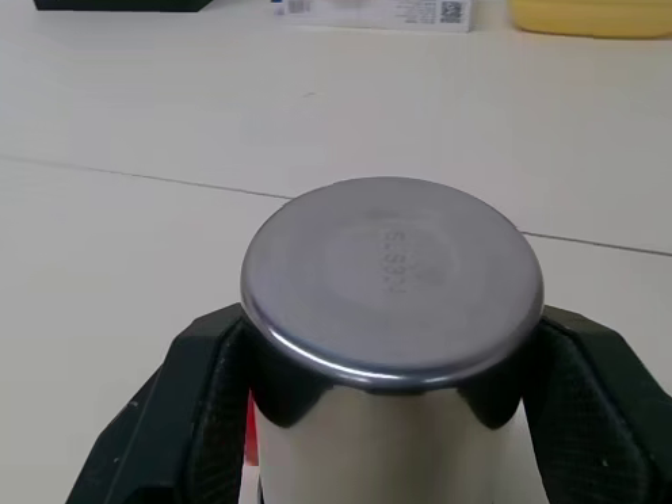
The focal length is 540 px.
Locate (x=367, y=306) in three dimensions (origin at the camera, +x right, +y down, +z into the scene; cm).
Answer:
(0.5, 0.8, 7.7)

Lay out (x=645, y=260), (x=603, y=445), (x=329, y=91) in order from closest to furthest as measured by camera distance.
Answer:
(x=603, y=445)
(x=645, y=260)
(x=329, y=91)

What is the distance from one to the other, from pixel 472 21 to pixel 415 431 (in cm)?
47.5

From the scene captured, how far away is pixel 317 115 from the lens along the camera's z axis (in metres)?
0.344

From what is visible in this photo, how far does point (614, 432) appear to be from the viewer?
0.205 ft

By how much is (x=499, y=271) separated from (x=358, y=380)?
0.030 metres

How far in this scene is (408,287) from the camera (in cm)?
8.0

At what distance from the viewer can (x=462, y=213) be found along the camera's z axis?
9.5cm

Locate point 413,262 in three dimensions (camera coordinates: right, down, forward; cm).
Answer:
(1.2, 0.2, 8.5)

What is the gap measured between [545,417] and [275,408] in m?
0.042

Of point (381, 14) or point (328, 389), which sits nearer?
point (328, 389)

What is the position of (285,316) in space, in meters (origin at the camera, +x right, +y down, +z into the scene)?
(-0.007, 0.009, 0.076)

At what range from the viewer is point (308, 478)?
0.282 feet

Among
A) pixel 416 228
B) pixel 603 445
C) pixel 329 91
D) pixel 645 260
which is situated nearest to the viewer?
pixel 603 445

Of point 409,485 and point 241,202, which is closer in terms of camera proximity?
point 409,485

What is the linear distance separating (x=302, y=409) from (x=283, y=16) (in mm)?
500

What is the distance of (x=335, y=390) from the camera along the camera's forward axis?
0.071 meters

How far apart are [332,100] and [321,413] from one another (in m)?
0.313

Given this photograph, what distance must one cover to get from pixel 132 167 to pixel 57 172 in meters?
0.040

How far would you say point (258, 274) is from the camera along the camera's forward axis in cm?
8.3

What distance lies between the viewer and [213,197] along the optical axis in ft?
0.886

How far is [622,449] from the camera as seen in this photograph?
6.1 centimetres
